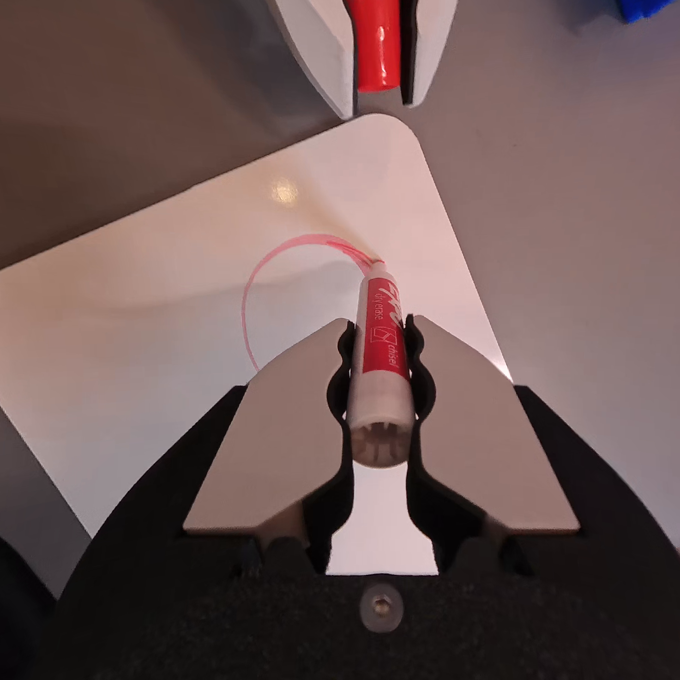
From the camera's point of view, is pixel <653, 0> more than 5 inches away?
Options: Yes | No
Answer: Yes
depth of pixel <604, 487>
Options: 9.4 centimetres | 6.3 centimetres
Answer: 6.3 centimetres
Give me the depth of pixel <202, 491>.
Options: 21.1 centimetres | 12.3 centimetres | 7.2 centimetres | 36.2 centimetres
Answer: 7.2 centimetres
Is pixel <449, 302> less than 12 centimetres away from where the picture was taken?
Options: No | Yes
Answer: No
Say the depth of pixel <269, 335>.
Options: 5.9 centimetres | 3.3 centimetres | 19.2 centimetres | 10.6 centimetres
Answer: 19.2 centimetres
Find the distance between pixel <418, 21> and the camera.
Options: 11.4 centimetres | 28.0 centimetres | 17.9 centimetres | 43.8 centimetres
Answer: 11.4 centimetres
